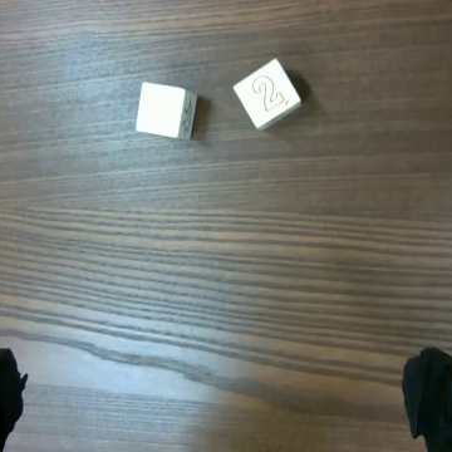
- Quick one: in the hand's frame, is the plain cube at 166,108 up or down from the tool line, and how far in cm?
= up 2.7
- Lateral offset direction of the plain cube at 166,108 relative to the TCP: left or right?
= left
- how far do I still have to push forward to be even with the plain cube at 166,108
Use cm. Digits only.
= 18.9
